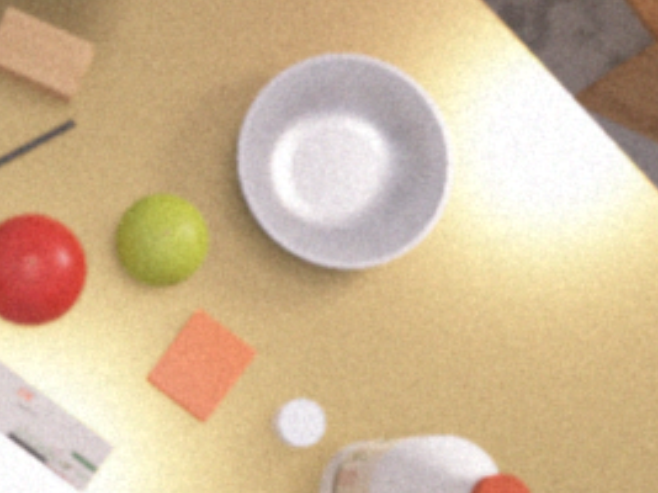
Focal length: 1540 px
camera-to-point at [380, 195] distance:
1186 mm
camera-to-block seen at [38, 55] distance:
1123 mm
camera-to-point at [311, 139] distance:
1182 mm
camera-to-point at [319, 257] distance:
1131 mm
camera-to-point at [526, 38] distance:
2209 mm
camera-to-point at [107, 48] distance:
1162 mm
